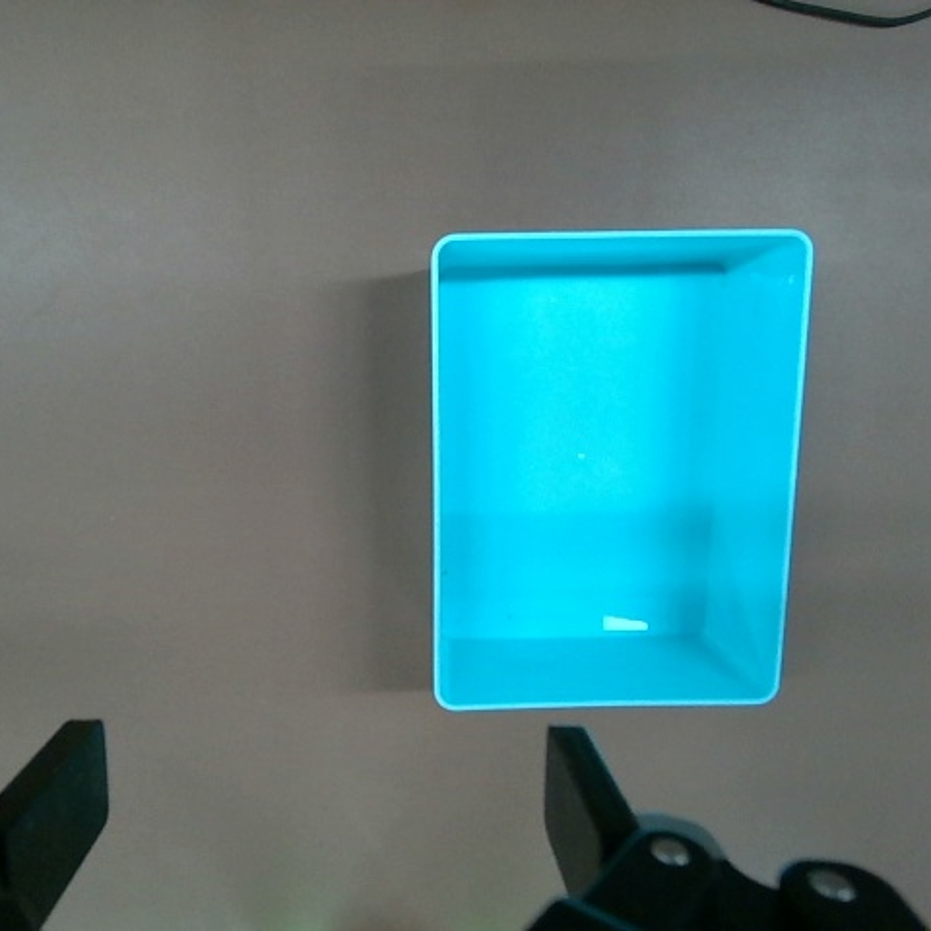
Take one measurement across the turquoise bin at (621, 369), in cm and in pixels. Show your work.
True size ≈ 25.1 cm
Edge pixels: (435, 471), (795, 467)
Size in the image = √((795 - 435)² + (471 - 467)²) = 360 px
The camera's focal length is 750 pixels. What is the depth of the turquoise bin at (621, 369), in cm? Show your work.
Distance from the camera = focal length × true size / size in the image = 750 × 25.1 / 360 = 52.3 cm
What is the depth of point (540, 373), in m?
0.57
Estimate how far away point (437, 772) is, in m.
0.62
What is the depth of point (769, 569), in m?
0.52
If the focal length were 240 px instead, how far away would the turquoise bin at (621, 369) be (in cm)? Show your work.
Distance from the camera = focal length × true size / size in the image = 240 × 25.1 / 360 = 16.7 cm
